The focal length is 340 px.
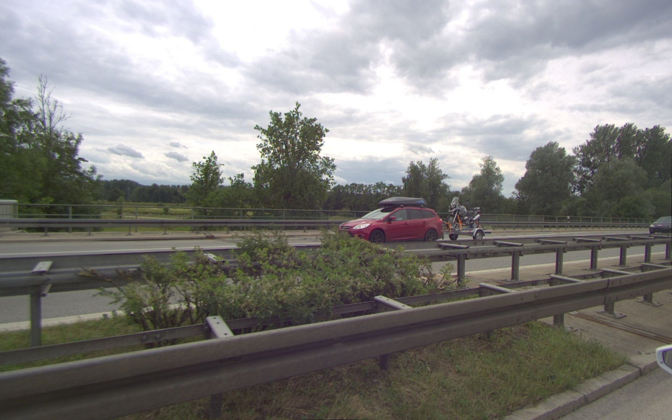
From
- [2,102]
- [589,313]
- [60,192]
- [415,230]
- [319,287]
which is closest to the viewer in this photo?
[319,287]

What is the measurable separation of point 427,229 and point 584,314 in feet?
28.7

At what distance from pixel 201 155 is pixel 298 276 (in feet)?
171

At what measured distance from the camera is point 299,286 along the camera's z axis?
2.64m

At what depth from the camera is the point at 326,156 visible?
41.1m

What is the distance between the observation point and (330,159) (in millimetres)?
41232

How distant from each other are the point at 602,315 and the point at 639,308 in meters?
1.12

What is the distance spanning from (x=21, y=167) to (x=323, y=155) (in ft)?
86.6

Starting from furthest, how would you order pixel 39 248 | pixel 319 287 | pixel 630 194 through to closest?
pixel 630 194 > pixel 39 248 > pixel 319 287

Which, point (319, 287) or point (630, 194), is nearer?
point (319, 287)

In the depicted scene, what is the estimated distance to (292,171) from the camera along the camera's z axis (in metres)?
34.7

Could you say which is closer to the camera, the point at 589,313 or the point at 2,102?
the point at 589,313

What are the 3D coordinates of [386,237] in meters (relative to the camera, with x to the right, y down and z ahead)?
(1.77, 0.87, 12.62)

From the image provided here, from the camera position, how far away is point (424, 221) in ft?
43.8

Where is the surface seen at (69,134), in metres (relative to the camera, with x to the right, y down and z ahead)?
(-22.53, -6.29, 28.82)

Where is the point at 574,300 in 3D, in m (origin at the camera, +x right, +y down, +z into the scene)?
(2.55, 0.91, 3.72)

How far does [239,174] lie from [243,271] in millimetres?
33667

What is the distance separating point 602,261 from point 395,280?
767cm

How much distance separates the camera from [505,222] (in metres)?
26.9

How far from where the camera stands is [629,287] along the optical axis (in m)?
4.48

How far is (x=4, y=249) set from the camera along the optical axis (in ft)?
30.7

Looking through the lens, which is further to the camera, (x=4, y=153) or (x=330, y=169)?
(x=330, y=169)

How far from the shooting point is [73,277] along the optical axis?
8.83 feet
